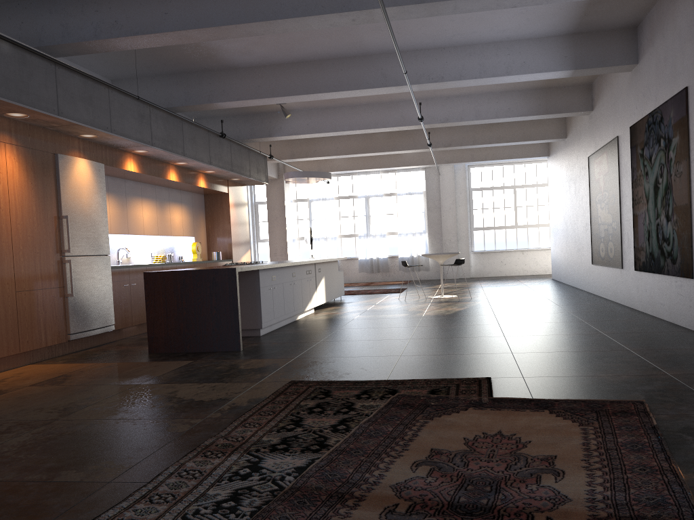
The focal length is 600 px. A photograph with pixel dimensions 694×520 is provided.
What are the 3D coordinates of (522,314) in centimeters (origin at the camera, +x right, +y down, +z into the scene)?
(225, 62, 904)

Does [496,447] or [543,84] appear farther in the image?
[543,84]

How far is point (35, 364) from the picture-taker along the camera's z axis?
21.9 ft

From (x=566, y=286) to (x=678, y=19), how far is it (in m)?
8.24

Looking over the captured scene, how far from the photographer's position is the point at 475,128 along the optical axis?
1433 cm

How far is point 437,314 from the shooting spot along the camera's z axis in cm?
962

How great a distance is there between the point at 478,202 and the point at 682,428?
56.6 feet

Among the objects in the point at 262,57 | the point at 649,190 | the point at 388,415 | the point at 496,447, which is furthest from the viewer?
the point at 262,57

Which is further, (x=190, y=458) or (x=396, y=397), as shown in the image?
(x=396, y=397)

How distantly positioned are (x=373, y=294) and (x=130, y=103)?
799cm

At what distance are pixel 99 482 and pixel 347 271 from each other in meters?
17.7

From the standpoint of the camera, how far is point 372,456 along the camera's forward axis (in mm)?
3068

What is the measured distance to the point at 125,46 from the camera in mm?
6623

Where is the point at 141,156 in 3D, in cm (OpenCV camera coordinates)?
(-355, -180, 920)

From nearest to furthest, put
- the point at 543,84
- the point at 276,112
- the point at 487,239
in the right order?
the point at 543,84 → the point at 276,112 → the point at 487,239

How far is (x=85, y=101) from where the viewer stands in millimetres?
7060

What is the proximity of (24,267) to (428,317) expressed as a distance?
5479 millimetres

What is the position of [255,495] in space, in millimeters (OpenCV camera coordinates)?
(-515, 983, 2652)

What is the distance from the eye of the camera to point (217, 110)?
1169 cm

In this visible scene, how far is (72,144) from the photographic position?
758 cm

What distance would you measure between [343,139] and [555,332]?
9.14 meters

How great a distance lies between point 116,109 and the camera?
25.3ft

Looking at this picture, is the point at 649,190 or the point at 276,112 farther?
the point at 276,112
